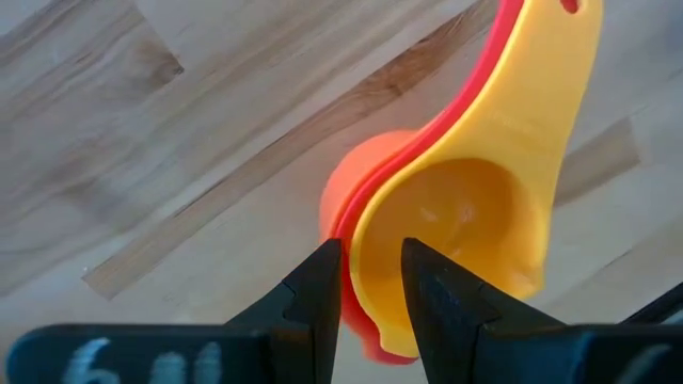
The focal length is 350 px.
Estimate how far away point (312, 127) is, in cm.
15.6
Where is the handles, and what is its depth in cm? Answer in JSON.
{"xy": [544, 80], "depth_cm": 10.3}
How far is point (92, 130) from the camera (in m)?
0.141
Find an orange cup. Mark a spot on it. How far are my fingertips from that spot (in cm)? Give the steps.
Where the fingertips would meet: pixel (376, 255), depth ≈ 11.0 cm
Orange cup: pixel (352, 192), depth ≈ 11.2 cm
Ahead = object depth - fingertip depth = 11.2 - 11.0 = 0.2 cm
Right of the fingertips ≈ -0.7 cm
Down from the fingertips ≈ -2.0 cm
Straight-line distance = √(ahead² + right² + down²) = √(0.2² + (-0.7)² + (-2.0)²) = 2.1 cm
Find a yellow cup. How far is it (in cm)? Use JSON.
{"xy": [469, 213], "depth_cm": 13.5}
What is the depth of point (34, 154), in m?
0.140
